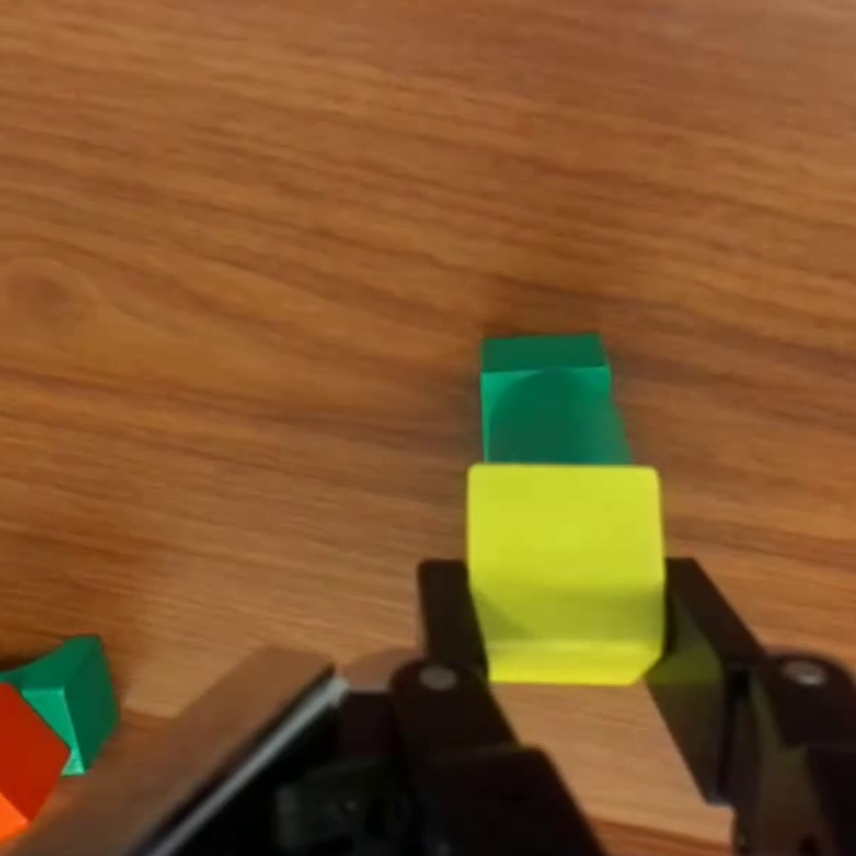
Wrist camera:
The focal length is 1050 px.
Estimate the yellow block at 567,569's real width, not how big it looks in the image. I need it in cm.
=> 3.0 cm
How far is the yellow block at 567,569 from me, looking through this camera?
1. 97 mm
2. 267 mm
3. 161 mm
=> 3.
